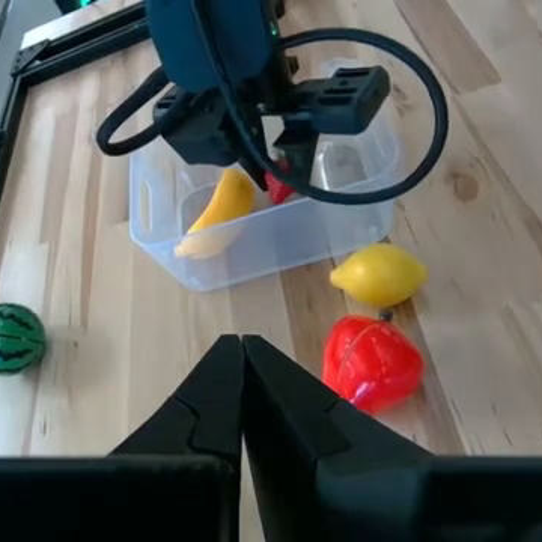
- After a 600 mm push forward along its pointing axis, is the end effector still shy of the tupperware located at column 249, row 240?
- no
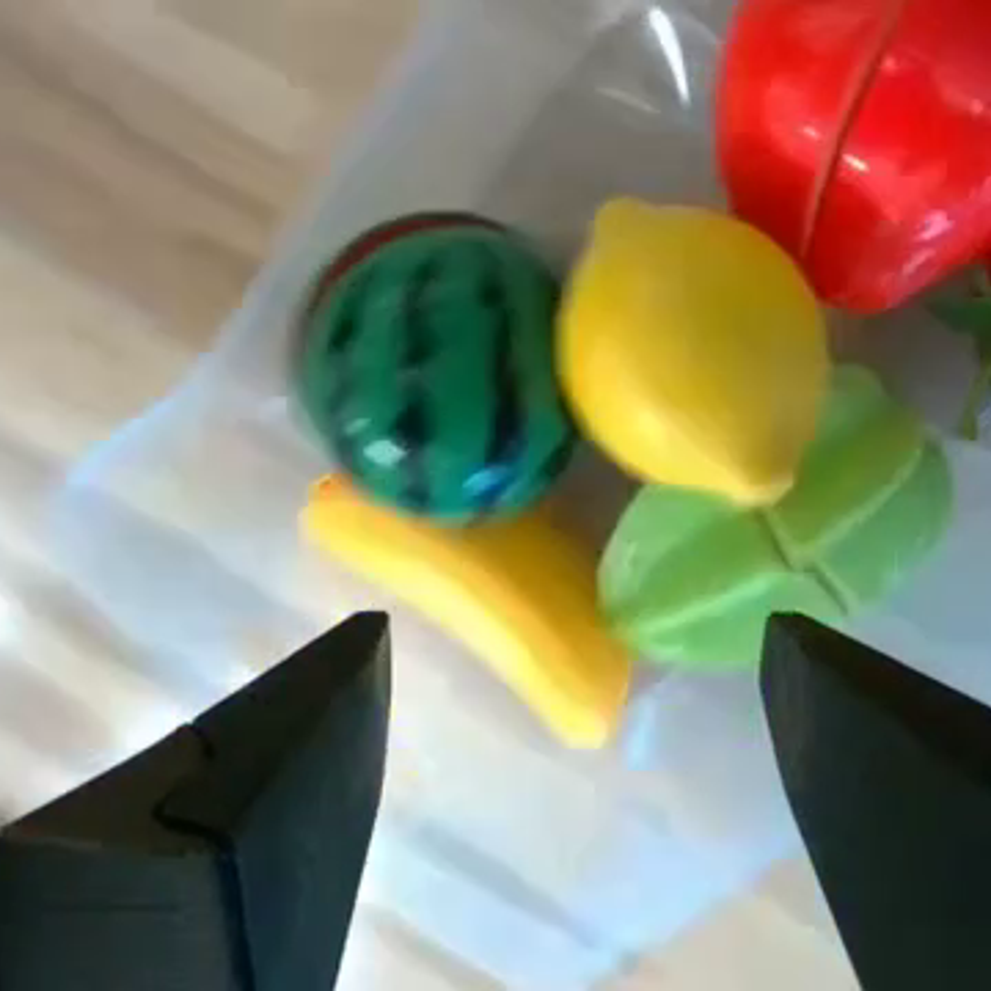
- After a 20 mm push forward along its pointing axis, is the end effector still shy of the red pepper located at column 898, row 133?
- yes
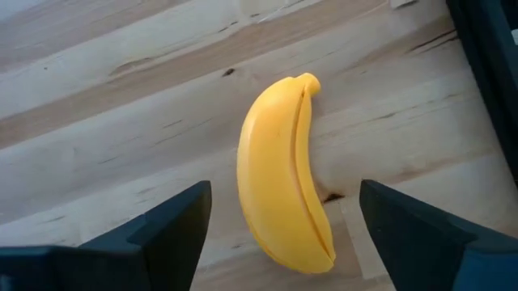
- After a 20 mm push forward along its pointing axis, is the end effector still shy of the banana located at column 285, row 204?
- no
